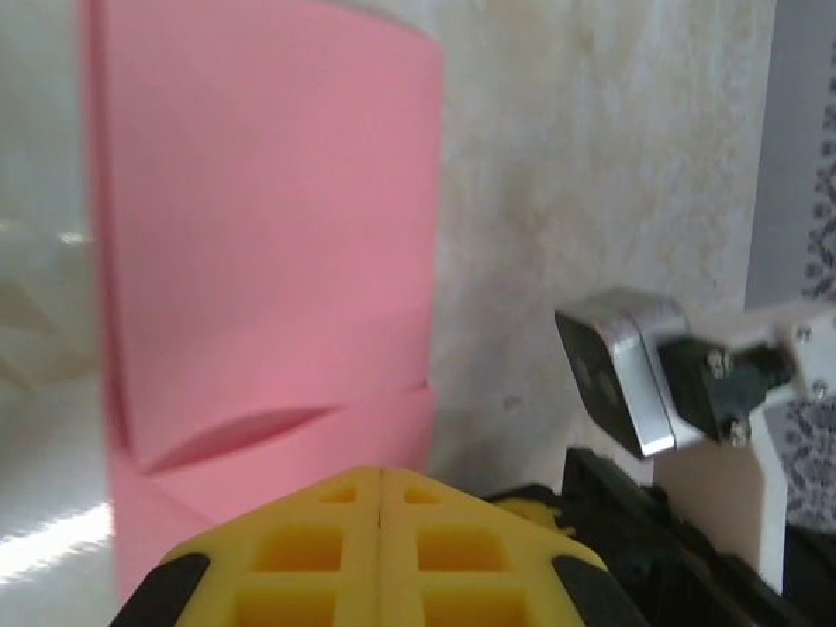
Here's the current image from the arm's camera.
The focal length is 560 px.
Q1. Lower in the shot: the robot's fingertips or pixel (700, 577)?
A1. pixel (700, 577)

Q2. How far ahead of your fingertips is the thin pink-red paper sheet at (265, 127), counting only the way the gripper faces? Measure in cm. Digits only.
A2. 5.7

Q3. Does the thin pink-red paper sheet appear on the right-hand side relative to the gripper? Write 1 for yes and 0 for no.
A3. 0

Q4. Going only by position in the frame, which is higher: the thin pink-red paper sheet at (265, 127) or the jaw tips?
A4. the thin pink-red paper sheet at (265, 127)

